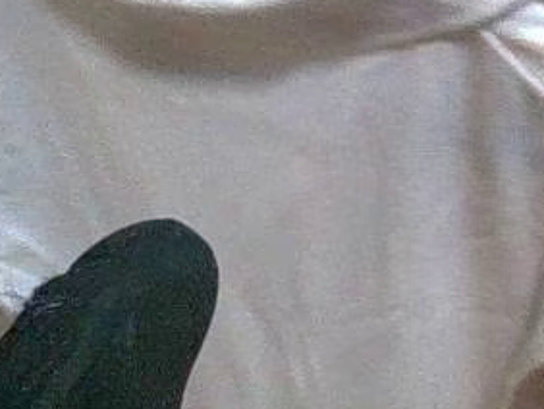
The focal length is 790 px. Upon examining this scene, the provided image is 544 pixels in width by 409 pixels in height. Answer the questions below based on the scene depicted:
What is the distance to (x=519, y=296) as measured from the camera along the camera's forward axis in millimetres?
254

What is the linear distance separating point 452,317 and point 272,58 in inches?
4.45

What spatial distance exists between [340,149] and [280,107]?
24 millimetres

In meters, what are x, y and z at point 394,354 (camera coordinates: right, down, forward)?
(0.049, 0.059, 0.305)

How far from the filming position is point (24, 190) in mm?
396

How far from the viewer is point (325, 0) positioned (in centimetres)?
21.6

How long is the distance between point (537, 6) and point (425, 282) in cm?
11.2

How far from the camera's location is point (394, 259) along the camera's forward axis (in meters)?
0.277

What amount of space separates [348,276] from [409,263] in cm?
3.0

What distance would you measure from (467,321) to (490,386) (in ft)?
0.101

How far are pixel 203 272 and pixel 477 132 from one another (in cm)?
14.8

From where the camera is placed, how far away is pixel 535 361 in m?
0.260

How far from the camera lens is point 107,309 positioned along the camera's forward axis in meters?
0.078

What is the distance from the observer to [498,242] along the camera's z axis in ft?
0.812

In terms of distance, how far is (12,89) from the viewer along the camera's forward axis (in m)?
0.351

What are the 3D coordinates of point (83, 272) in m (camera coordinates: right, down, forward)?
(-0.019, 0.007, 0.085)

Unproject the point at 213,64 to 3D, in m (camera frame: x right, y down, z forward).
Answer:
(-0.018, -0.045, 0.259)

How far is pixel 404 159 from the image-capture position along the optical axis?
0.816ft
